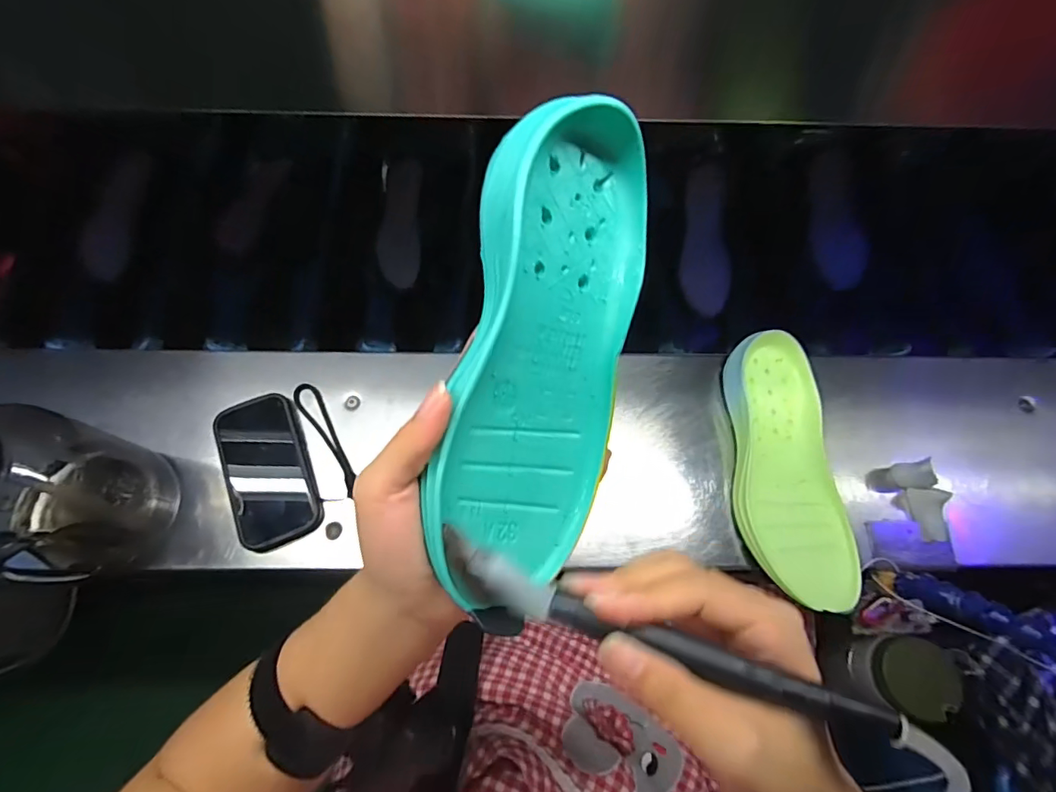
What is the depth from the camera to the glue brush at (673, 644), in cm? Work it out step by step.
Opposite edges: (444, 547), (899, 738)
Physical span parallel to the image plane: about 18.3 cm
Span in the image = sqrt((899 - 444)^2 + (738 - 547)^2) = 493 px
Focal length: about 500 px
Distance = focal length * physical span / span in the image = 500 * 18.3 / 493 = 18.6 cm
